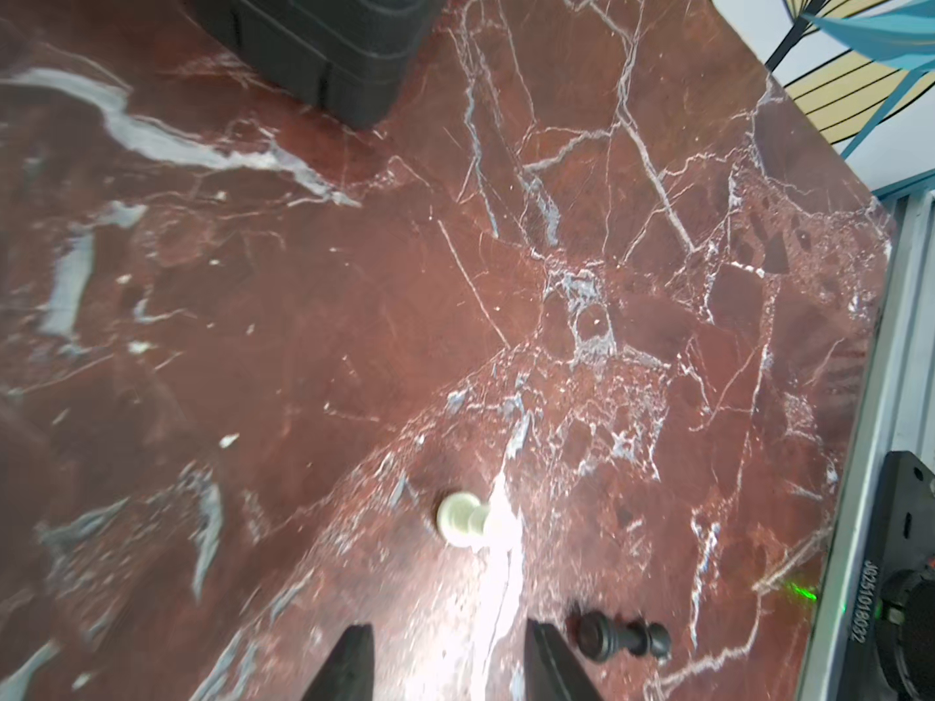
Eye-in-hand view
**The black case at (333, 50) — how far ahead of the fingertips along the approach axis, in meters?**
0.116 m

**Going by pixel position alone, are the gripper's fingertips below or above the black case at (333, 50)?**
below

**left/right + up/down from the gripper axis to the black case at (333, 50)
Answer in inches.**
left by 1.5 in and up by 4.6 in

